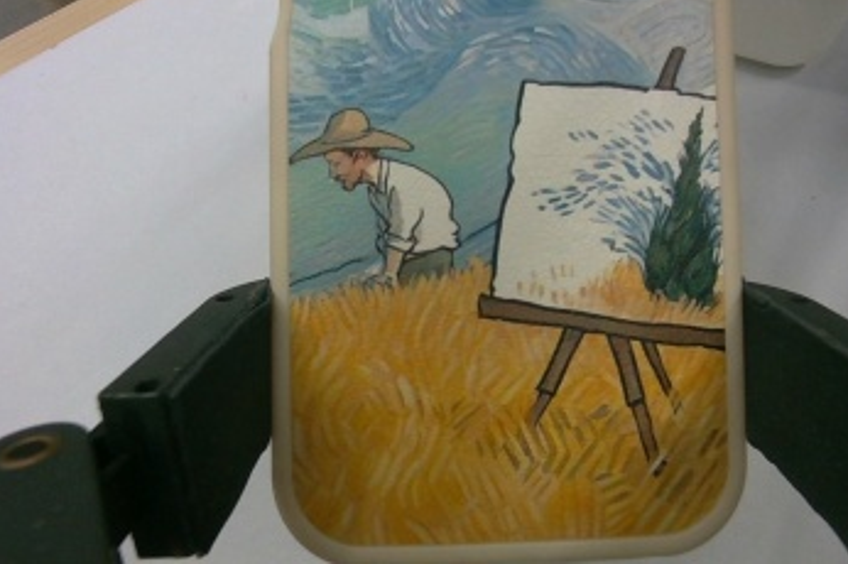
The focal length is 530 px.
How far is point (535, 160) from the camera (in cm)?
8.2
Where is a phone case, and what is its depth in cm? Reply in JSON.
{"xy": [506, 231], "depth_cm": 8.1}
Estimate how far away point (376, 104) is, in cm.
8.2
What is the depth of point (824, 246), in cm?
19.3
